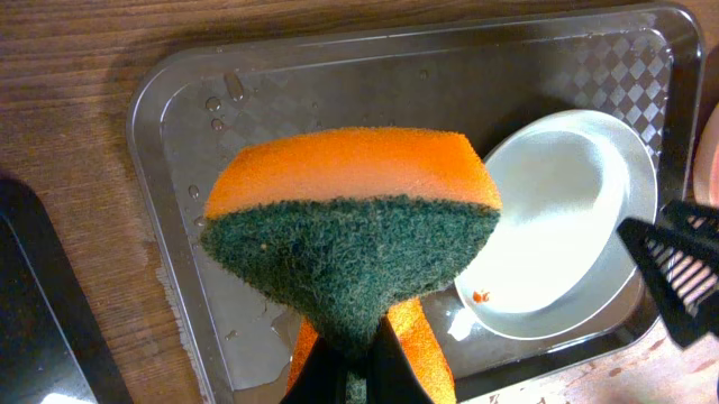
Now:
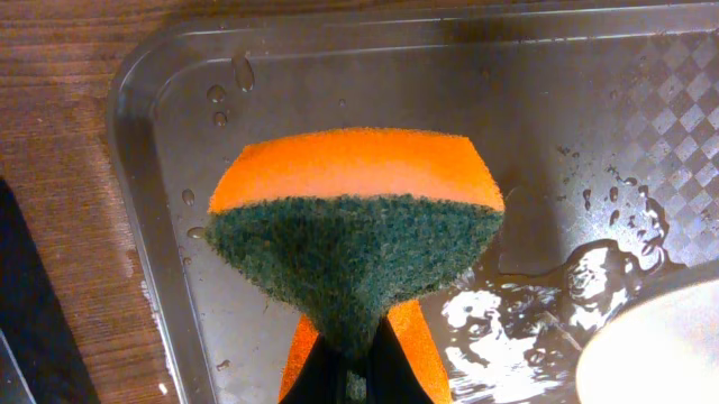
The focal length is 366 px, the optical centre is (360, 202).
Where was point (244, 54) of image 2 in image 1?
[234, 71]
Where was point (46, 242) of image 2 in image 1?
[70, 241]
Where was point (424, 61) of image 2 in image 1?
[377, 69]
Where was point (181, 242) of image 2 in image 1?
[189, 231]
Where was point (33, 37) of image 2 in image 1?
[55, 66]
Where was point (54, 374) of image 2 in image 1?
[90, 351]
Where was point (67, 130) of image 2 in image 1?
[87, 142]
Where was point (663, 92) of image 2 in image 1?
[558, 83]
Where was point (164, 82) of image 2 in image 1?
[169, 97]
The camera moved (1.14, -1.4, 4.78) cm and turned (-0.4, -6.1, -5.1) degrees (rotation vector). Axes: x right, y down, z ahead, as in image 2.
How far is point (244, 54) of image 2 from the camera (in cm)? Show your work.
Match in image 1: (234, 71)
Lens distortion: small
Without the rotation = (234, 71) rotated by (0.4, 6.1, 5.1) degrees = (288, 63)
Disparity in x = 288 - 244 = 44 px
Pixels from centre = 288 - 360 = -72 px
Depth = (focal length * move right - pixels from centre * move ahead) / disparity = (366 * 1.14 - (-72) * 4.78) / 44 = (417.24 - (-344.16)) / 44 = 761.4 / 44 = 17.3 cm
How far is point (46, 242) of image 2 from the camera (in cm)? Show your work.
Match in image 1: (70, 241)
Lens distortion: small
Without the rotation = (70, 241) rotated by (0.4, 6.1, 5.1) degrees = (127, 213)
Disparity in x = 127 - 46 = 81 px
Pixels from centre = 127 - 360 = -233 px
Depth = (focal length * move right - pixels from centre * move ahead) / disparity = (366 * 1.14 - (-233) * 4.78) / 81 = (417.24 - (-1113.74)) / 81 = 1530.98 / 81 = 18.9 cm
